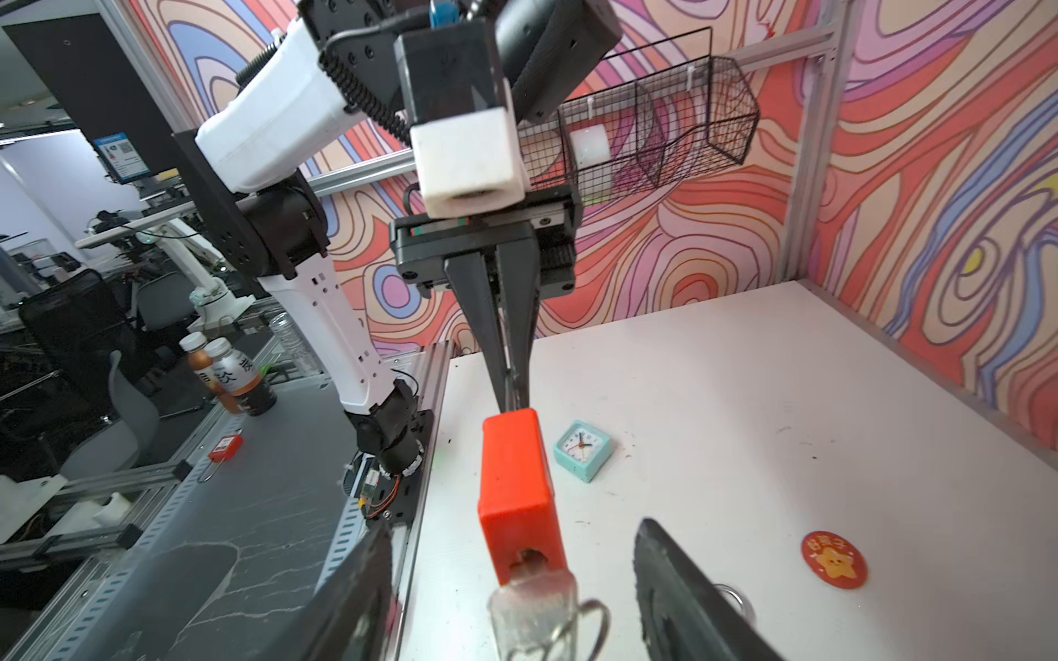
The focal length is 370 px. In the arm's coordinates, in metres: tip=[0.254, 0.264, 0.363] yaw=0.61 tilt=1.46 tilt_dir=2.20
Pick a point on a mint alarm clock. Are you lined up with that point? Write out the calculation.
Mint alarm clock: pixel (586, 448)
Spot straight below the gripper: (505, 544)
Error right in the picture ≈ 0.048 m
Error up in the picture ≈ 0.285 m
Picture right, in the arm's axes = (cos(yaw), sin(yaw)) = (cos(0.61), sin(0.61)) = (0.820, 0.573)
Picture up, in the arm's axes = (-sin(yaw), cos(yaw)) = (-0.573, 0.820)
Move = error right × picture right + error up × picture up = 0.048 × (0.820, 0.573) + 0.285 × (-0.573, 0.820) = (-0.124, 0.261) m
Target = tip + move = (0.254, 0.264) + (-0.124, 0.261) = (0.130, 0.525) m
Length of the move = √((-0.124)² + 0.261²) = 0.289 m
Lined up (within 0.02 m)? 0.289 ≥ 0.02, so no
